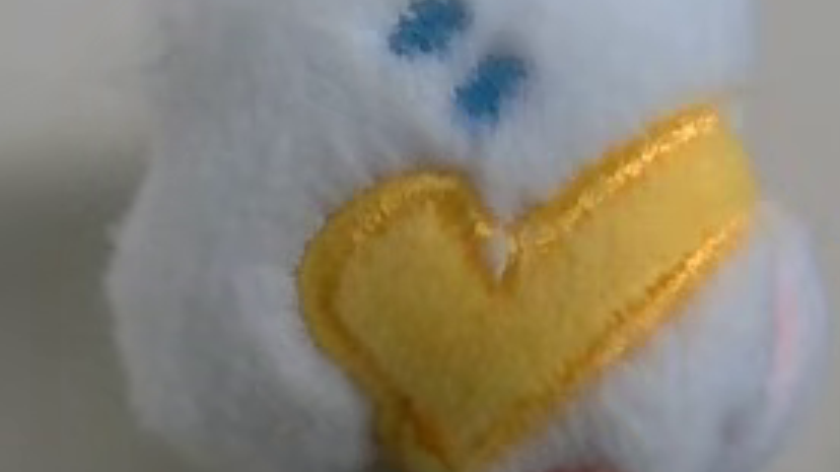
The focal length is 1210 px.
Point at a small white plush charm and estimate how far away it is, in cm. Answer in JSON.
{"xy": [470, 202], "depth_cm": 7.4}
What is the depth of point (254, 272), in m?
0.08
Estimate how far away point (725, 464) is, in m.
0.08
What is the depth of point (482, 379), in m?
0.07
